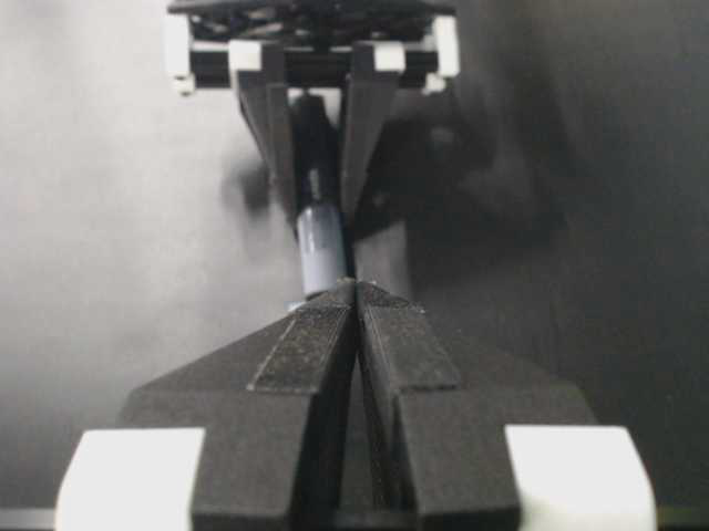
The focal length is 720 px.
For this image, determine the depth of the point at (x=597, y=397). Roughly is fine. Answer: Looks like 32 cm.
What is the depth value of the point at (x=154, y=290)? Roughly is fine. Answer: Its depth is about 38 cm.
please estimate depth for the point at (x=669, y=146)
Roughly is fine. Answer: Somewhere near 38 cm.
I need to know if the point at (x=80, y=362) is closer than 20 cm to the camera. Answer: Nope
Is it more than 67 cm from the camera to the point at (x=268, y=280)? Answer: Nope
